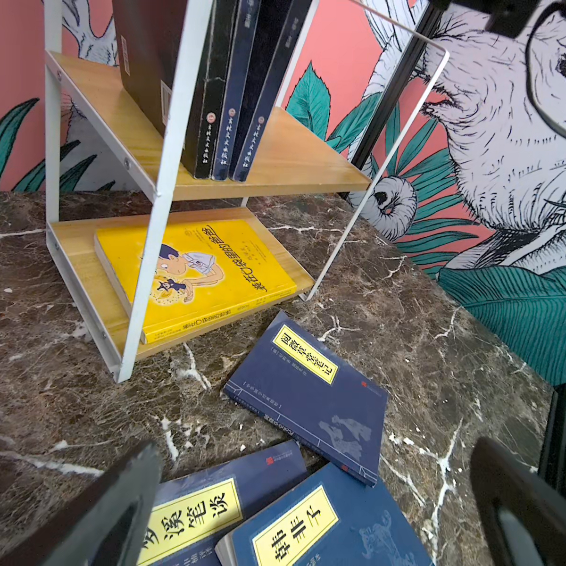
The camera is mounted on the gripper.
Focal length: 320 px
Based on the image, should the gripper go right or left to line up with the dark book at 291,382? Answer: Left.
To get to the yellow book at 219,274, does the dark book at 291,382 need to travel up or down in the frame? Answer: Up.
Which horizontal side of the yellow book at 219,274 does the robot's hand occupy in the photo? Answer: Right.
